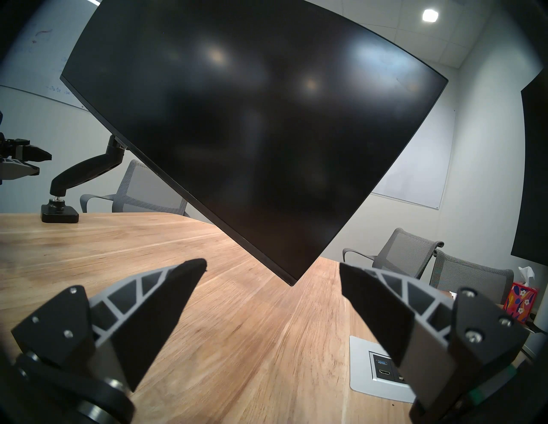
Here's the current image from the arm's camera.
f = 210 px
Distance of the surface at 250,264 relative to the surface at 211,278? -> 14.6 centimetres
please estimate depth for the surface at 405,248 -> 123.7 centimetres
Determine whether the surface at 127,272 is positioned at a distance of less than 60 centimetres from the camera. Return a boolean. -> true
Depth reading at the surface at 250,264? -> 54.0 centimetres
